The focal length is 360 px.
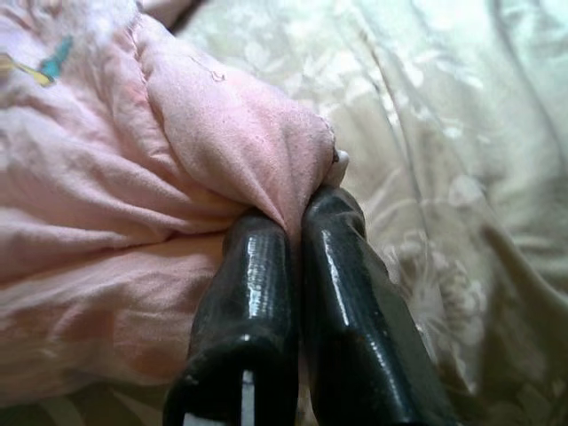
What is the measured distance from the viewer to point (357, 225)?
2.98 inches

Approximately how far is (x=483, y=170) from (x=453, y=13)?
0.236 meters

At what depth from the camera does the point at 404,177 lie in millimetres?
238

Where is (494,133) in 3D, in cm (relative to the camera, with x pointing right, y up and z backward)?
(15.5, 5.7, -25.7)

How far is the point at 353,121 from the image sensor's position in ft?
0.913

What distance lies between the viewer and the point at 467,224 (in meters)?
0.211

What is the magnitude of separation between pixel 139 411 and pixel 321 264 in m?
0.157

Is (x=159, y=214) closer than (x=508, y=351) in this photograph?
Yes

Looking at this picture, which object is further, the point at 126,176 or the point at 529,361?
the point at 529,361

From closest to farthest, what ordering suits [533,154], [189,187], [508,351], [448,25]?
[189,187] → [508,351] → [533,154] → [448,25]

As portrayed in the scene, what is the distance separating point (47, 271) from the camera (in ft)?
0.451

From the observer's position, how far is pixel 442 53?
33.0cm

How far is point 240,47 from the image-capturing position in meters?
0.372

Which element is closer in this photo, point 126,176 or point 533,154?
point 126,176

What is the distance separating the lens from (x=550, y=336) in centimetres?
19.4

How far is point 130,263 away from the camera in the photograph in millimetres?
119

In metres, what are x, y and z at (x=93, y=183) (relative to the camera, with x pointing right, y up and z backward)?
(-0.068, 0.010, -0.129)

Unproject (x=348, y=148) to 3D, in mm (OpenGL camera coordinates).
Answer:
(49, 46, -260)

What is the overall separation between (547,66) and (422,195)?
7.83 inches

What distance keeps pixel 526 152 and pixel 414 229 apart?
0.107 m

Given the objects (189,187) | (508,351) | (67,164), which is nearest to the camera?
(189,187)

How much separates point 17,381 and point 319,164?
0.506 feet

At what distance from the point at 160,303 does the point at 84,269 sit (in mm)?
42
